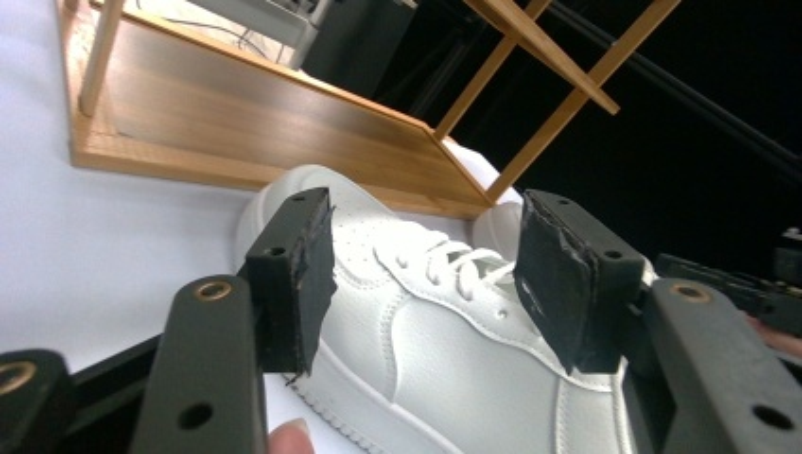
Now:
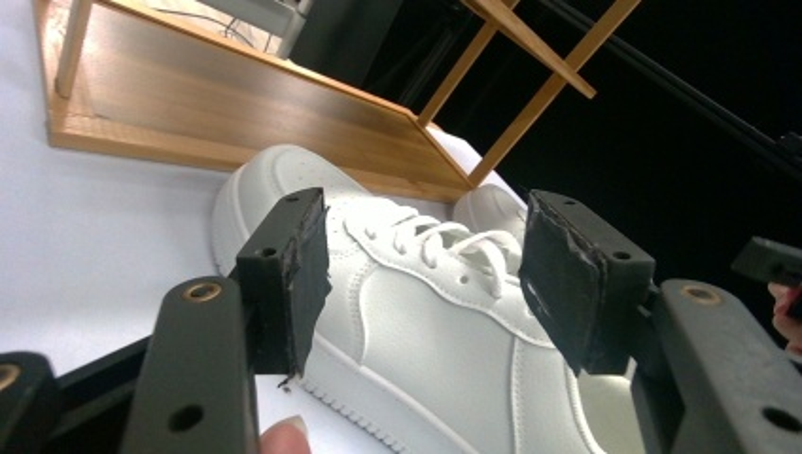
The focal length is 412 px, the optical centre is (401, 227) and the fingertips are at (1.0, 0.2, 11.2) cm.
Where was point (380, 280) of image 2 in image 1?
[413, 312]
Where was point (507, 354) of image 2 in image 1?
[552, 396]
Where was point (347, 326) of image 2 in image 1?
[378, 361]
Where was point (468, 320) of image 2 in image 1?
[508, 358]
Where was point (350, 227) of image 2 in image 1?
[381, 255]
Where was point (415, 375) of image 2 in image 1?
[450, 415]
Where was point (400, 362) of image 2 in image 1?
[434, 401]
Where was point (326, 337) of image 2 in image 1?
[357, 373]
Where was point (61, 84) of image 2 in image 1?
[85, 102]
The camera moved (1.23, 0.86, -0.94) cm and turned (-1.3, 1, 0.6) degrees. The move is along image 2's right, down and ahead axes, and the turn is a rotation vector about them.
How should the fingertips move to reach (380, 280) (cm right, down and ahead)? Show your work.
In image 1: (413, 312)
Lens distortion: small
Without the rotation = (413, 312) rotated by (1.3, -1, -0.6) degrees = (407, 302)
Disparity in x = 407 - 380 = 27 px
Pixels from centre = 407 - 401 = 6 px
Depth = (focal length × move right - pixels from centre × move ahead) / disparity = (412 × 1.23 - 6 × (-0.94)) / 27 = (506.76 - (-5.64)) / 27 = 512.4 / 27 = 19.0 cm
Right of the camera = (x - centre x) × depth / focal length = (380 - 401) × 19.0 / 412 = -1.0 cm
Down from the camera = (y - centre y) × depth / focal length = (280 - 227) × 19.0 / 412 = 2.4 cm
Offset = (right, down, depth) - fingertips = (-1.0, 2.4, 19.0) - (1.0, 0.2, 11.2) = (-2.0, 2.2, 7.8) cm
If I closed now, would that point be between the fingertips? no
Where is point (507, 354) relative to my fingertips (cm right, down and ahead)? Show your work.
In image 1: (552, 396)
Lens distortion: small
Without the rotation = (552, 396) rotated by (1.3, -1, -0.6) degrees = (544, 383)
Disparity in x = 544 - 507 = 37 px
Pixels from centre = 544 - 401 = 143 px
Depth = (focal length × move right - pixels from centre × move ahead) / disparity = (412 × 1.23 - 143 × (-0.94)) / 37 = (506.76 - (-134.42)) / 37 = 641.18 / 37 = 17.3 cm
Right of the camera = (x - centre x) × depth / focal length = (507 - 401) × 17.3 / 412 = 4.5 cm
Down from the camera = (y - centre y) × depth / focal length = (354 - 227) × 17.3 / 412 = 5.3 cm
Offset = (right, down, depth) - fingertips = (4.5, 5.3, 17.3) - (1.0, 0.2, 11.2) = (3.5, 5.1, 6.1) cm
If I closed now, would that point be between the fingertips? no
